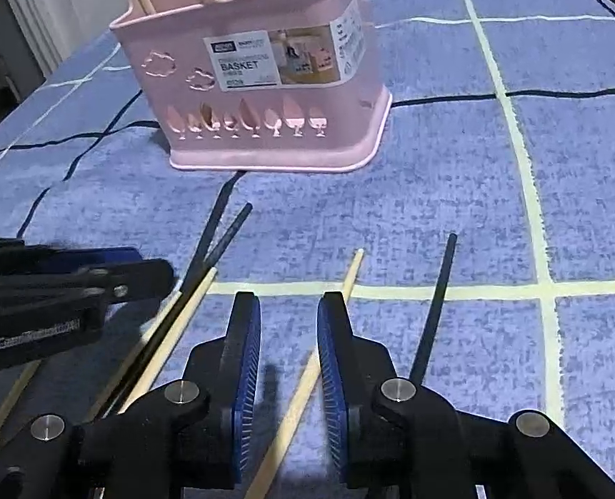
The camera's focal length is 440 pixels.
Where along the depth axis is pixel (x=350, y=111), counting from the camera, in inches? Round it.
9in
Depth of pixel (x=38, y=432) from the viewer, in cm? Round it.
6cm
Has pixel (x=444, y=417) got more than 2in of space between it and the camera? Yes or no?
yes
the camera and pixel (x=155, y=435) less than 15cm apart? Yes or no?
yes
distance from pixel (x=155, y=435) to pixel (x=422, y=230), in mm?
164mm
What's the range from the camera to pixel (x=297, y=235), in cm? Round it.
22cm
